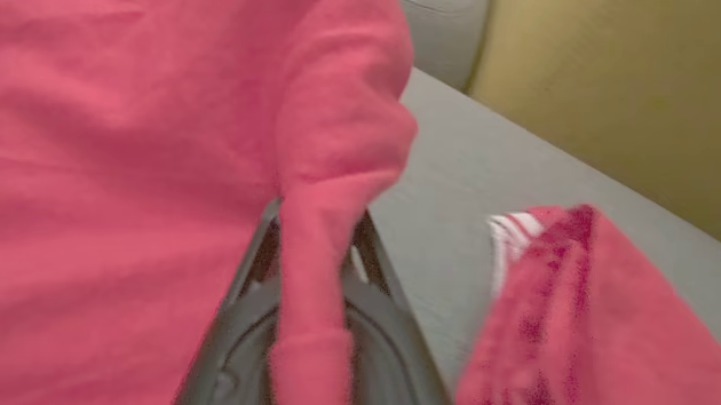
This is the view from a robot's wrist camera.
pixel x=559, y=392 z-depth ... 7 inches
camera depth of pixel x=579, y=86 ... 17 inches
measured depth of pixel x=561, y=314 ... 7 inches
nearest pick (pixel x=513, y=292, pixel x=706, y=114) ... pixel x=513, y=292
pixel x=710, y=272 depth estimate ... 14 inches
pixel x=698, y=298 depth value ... 13 inches
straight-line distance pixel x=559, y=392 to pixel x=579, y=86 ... 13 inches
